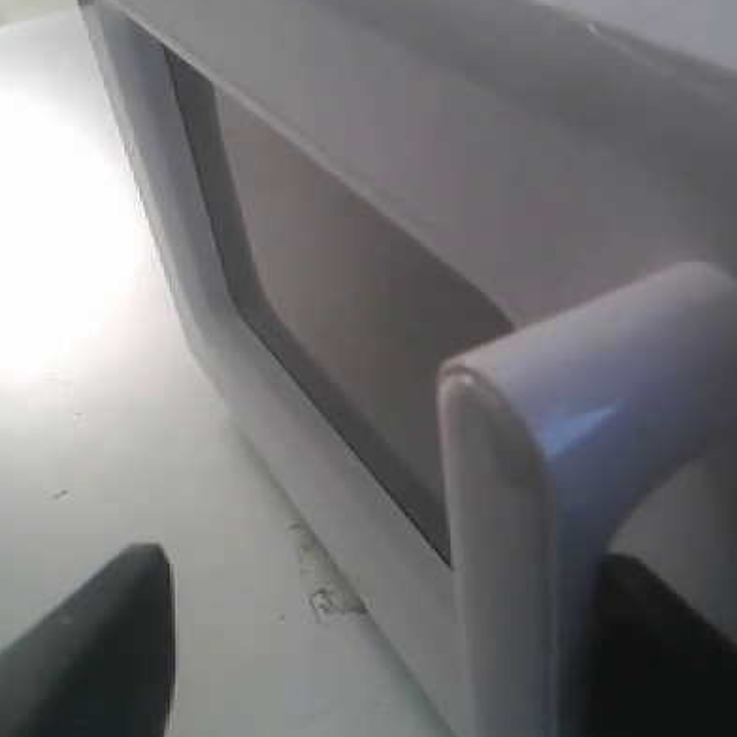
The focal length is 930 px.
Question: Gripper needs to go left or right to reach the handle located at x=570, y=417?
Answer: Right

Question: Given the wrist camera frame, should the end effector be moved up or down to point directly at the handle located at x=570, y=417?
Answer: Up

